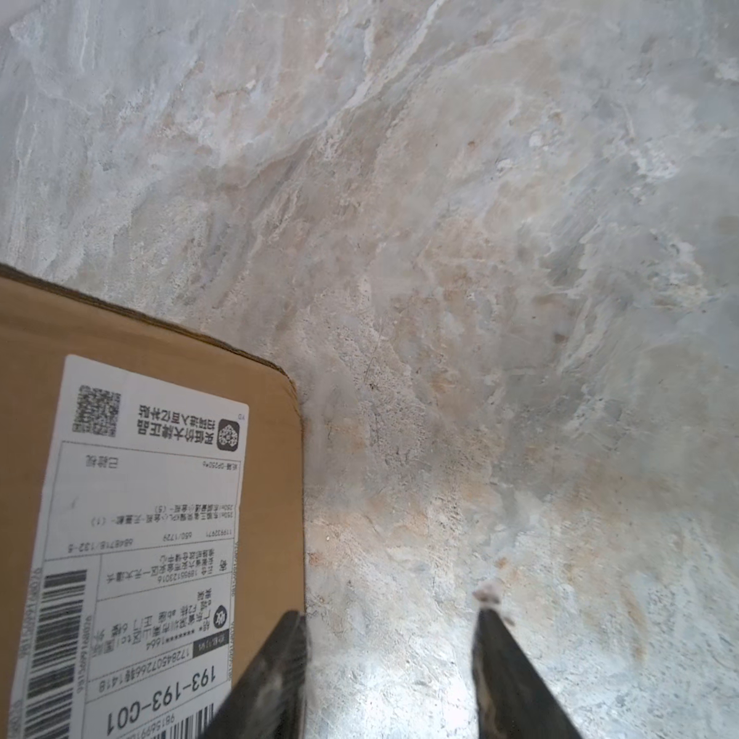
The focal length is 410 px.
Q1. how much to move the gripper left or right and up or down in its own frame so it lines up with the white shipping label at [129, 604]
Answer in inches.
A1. left by 3.0 / down by 0.9

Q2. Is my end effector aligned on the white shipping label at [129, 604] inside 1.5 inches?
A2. no

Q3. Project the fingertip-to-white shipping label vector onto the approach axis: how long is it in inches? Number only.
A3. 1.1

